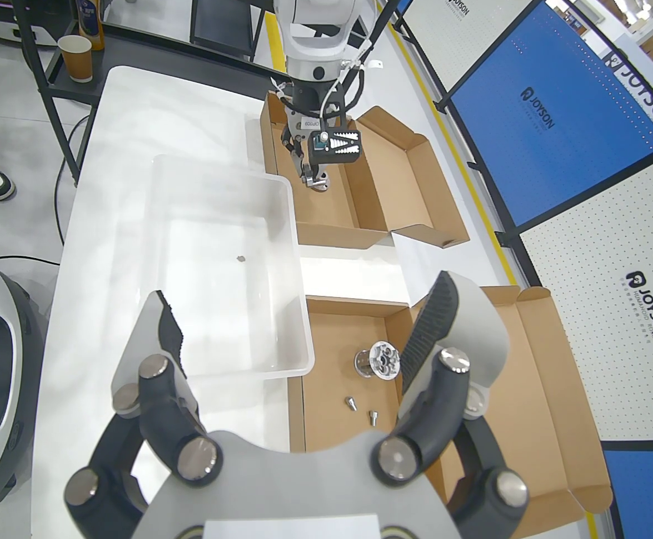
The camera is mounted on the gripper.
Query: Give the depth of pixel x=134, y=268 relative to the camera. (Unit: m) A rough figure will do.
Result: approximately 0.35 meters
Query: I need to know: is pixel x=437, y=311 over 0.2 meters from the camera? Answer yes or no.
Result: no
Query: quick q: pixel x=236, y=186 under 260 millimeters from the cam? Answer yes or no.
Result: no
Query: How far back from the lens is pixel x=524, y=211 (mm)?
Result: approximately 1657 millimeters
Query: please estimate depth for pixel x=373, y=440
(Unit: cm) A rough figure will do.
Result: approximately 6 centimeters
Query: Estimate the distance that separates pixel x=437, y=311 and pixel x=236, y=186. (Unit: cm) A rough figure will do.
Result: approximately 40 centimeters
